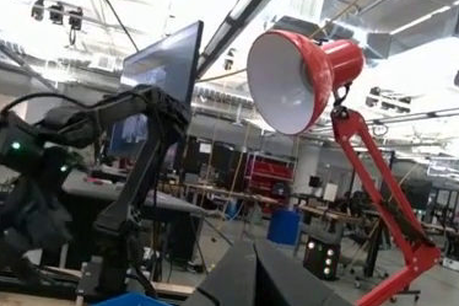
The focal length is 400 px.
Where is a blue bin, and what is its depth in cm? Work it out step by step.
Location: (284, 221)
Edge pixels: (269, 223), (298, 229)
Apparent size = √((298 − 269)² + (229 − 223)²) = 30 px
Real size ≈ 38.9 cm
Distance from the camera = focal length × real size / apparent size = 400 × 38.9 / 30 = 518.7 cm
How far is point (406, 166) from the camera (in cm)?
522.0
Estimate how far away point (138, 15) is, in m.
4.439
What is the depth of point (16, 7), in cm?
437.6
